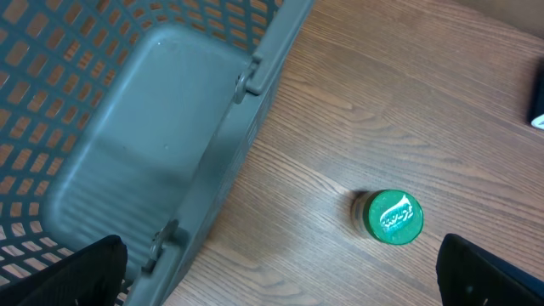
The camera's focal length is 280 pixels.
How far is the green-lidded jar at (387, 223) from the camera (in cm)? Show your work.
Physical span ≈ 6.2 cm
Opposite edges: (387, 189), (387, 243)
Span in pixels = 243 − 189 = 54 px
Depth = focal length × physical span ÷ span in pixels = 280 × 6.2 ÷ 54 = 32.1 cm
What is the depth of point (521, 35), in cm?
45.4
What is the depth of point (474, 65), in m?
0.447
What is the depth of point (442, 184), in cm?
41.4
